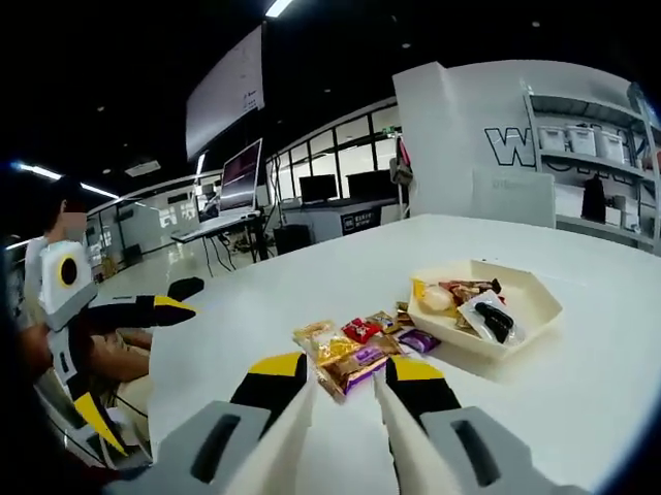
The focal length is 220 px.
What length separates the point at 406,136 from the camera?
93.38 inches

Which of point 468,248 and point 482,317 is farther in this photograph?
point 468,248

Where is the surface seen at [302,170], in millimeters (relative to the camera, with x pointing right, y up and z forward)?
(-999, 2148, 4937)

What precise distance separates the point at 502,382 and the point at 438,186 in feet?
8.521

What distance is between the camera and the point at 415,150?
235.1 centimetres

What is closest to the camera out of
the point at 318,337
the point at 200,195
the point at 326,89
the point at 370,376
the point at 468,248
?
the point at 370,376

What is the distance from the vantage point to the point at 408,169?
240.0 cm

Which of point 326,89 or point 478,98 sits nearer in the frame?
point 478,98

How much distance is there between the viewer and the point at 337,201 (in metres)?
2.786

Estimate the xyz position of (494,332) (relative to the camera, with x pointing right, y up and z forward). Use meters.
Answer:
(0.154, -0.076, 0.174)

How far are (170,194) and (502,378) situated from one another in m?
6.330

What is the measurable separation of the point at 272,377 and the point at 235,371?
0.162 metres

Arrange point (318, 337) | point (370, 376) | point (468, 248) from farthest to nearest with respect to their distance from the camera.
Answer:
point (468, 248)
point (318, 337)
point (370, 376)

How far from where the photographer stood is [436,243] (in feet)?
1.835

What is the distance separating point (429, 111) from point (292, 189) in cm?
390.7

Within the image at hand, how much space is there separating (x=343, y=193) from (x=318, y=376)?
433.4 cm

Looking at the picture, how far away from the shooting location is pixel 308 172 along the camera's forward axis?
4.837 meters

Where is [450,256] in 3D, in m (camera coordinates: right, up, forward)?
(0.243, 0.005, 0.450)

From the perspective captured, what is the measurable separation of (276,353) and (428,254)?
0.400m

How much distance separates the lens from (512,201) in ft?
5.995

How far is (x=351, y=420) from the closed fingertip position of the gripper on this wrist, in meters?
0.071

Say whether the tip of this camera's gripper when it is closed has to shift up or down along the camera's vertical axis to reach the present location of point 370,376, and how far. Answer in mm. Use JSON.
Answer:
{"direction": "down", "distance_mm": 54}

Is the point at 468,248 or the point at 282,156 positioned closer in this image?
the point at 468,248

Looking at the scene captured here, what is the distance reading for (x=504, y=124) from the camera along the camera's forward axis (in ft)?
5.206

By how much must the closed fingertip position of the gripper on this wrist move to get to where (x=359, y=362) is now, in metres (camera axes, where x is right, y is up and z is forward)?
(0.004, -0.037, 0.050)

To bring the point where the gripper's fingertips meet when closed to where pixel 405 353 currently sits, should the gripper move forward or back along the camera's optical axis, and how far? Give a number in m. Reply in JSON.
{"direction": "forward", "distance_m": 0.074}

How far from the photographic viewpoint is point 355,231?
2335 mm
